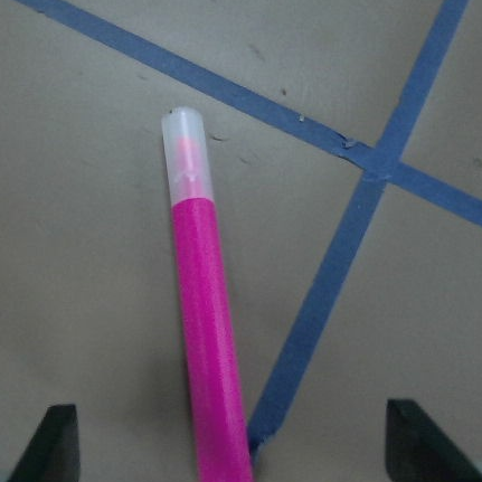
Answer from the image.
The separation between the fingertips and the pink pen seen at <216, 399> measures 0.7 centimeters.
